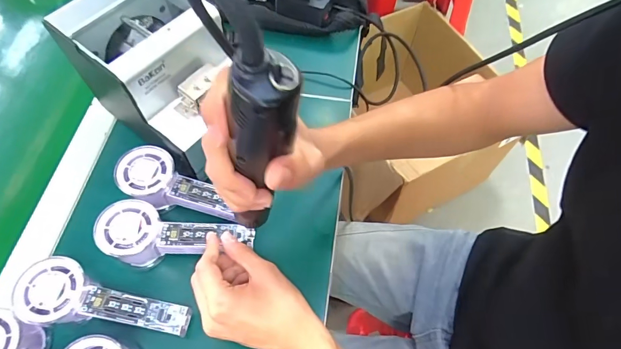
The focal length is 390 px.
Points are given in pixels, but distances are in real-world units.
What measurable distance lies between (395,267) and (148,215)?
36.7 centimetres

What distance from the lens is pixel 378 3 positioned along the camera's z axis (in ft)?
4.65

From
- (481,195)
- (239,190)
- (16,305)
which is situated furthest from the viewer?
(481,195)

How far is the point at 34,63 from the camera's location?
51.7 cm

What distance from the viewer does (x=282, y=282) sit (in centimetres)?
35.3

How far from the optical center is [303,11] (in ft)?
1.85

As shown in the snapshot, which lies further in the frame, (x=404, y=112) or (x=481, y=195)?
(x=481, y=195)

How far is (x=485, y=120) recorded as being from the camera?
0.38 m

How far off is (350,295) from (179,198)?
1.115 ft

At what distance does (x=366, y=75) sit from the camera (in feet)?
4.40

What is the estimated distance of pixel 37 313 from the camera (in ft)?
1.09

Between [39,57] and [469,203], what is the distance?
121.8 centimetres

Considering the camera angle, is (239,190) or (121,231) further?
(121,231)

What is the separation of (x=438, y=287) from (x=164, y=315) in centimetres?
36.5

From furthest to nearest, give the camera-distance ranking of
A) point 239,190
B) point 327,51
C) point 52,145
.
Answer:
point 327,51 > point 52,145 > point 239,190

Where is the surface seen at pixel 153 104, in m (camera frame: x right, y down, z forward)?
(-0.165, -0.074, 0.406)

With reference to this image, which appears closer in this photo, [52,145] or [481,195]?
[52,145]

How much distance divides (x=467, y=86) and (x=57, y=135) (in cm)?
49.9

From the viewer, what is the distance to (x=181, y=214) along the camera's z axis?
44.7cm

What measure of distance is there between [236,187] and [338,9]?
1.429 feet

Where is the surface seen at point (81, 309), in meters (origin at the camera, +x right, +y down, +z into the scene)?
(-0.206, 0.121, 0.347)

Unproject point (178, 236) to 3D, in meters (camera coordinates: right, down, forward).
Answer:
(-0.133, 0.063, 0.389)

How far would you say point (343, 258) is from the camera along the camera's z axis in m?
0.61
